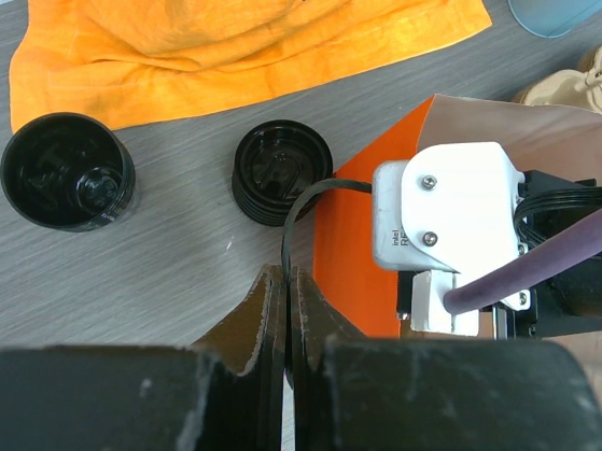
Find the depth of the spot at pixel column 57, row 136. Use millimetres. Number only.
335
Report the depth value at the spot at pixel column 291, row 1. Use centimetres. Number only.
35.2
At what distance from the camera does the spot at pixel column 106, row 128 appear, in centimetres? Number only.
31.5
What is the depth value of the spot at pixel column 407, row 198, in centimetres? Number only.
15.0
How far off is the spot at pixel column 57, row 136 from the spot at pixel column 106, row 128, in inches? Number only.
2.1
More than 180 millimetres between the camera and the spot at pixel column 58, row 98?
Yes
